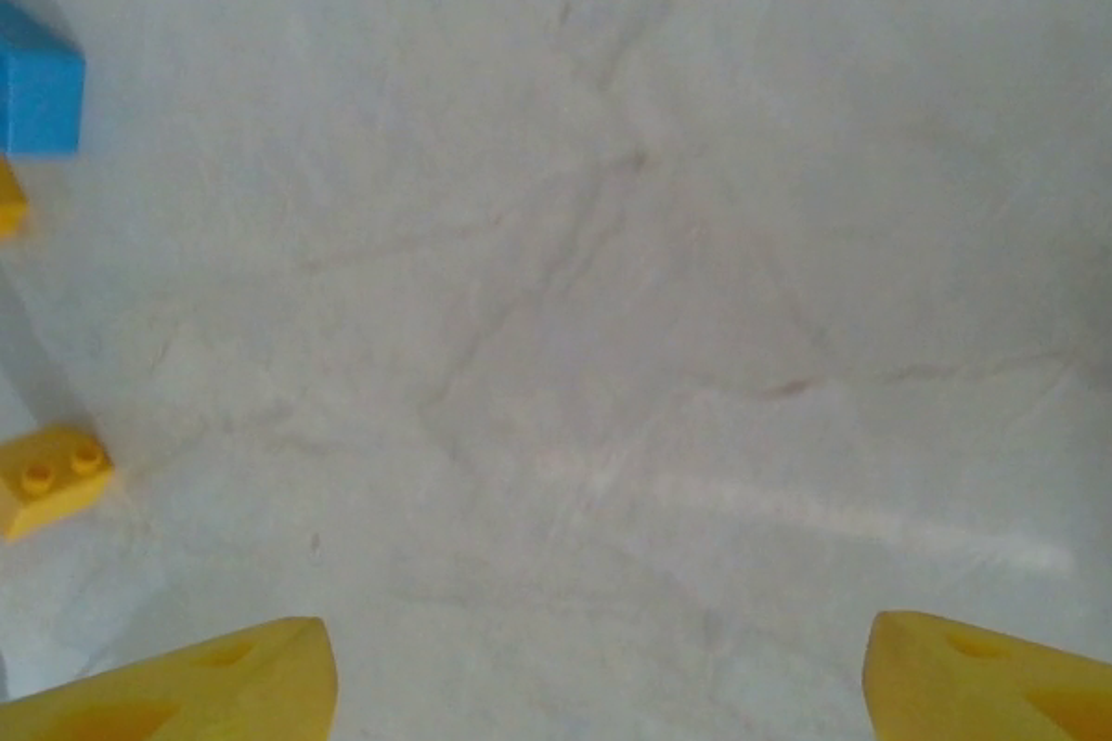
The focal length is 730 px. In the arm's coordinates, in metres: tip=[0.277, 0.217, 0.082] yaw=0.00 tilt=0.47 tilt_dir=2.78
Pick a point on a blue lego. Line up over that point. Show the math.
Blue lego: pixel (38, 101)
Where the gripper would land: (739, 454)
Gap right in the picture: about -0.197 m
Gap up in the picture: about 0.079 m
Picture right, in the arm's axes = (cos(yaw), sin(yaw)) = (cos(0.00), sin(0.00)) = (1.000, 0.000)
Picture up, in the arm's axes = (-sin(yaw), cos(yaw)) = (0.000, 1.000)
Move = gap right * picture right + gap up * picture up = -0.197 * (1.000, 0.000) + 0.079 * (0.000, 1.000) = (-0.197, 0.079) m
Target = tip + move = (0.277, 0.217) + (-0.197, 0.079) = (0.080, 0.296) m
Distance to move = sqrt((-0.197)^2 + 0.079^2) = 0.212 m
Already lined up (within 0.02 m)? 0.212 >= 0.02, so no
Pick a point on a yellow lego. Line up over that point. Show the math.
Yellow lego: pixel (52, 478)
Where the gripper would land: (739, 454)
Gap right in the picture: about -0.231 m
Gap up in the picture: about -0.041 m
Picture right, in the arm's axes = (cos(yaw), sin(yaw)) = (cos(0.00), sin(0.00)) = (1.000, 0.000)
Picture up, in the arm's axes = (-sin(yaw), cos(yaw)) = (0.000, 1.000)
Move = gap right * picture right + gap up * picture up = -0.231 * (1.000, 0.000) + (-0.041) * (0.000, 1.000) = (-0.231, -0.041) m
Target = tip + move = (0.277, 0.217) + (-0.231, -0.041) = (0.046, 0.176) m
Distance to move = sqrt((-0.231)^2 + (-0.041)^2) = 0.235 m
Already lined up (within 0.02 m)? 0.235 >= 0.02, so no
